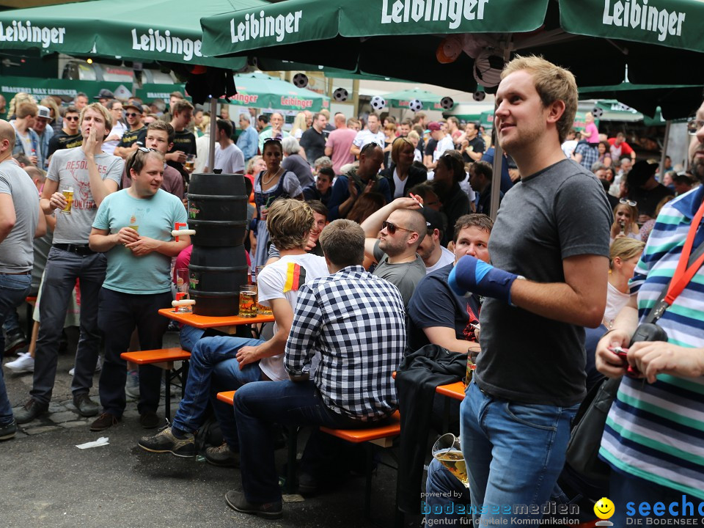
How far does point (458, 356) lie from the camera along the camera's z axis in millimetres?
4192

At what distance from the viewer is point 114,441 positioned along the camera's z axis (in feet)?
18.2

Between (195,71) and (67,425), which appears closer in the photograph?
(67,425)

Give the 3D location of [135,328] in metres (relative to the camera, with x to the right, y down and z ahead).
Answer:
(-1.72, 0.51, 6.22)

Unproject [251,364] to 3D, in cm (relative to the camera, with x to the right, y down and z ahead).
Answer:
(-63, 63, 490)

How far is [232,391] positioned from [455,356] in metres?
1.51

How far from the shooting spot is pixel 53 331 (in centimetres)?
598

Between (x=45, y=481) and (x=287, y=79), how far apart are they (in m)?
27.1

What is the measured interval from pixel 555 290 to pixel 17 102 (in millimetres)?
9721

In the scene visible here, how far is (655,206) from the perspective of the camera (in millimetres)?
8728

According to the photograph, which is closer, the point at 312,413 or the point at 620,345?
the point at 620,345

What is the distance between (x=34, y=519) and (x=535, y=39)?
4610 mm

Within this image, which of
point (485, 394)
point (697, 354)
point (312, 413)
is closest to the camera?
point (697, 354)

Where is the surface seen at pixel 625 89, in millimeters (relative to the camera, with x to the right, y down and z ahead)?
(3514, -2241, 9968)

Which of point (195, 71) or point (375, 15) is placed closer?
point (375, 15)

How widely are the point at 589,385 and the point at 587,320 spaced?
132 cm

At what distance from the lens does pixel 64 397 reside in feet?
21.0

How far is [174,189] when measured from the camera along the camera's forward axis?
7686 millimetres

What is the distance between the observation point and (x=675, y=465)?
6.63 ft

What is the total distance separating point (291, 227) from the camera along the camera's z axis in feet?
16.1

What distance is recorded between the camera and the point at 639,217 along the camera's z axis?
27.6 ft

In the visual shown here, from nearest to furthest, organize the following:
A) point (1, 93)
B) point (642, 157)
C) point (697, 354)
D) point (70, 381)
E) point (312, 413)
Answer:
point (697, 354) → point (312, 413) → point (70, 381) → point (1, 93) → point (642, 157)

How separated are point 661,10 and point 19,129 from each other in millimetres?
8733
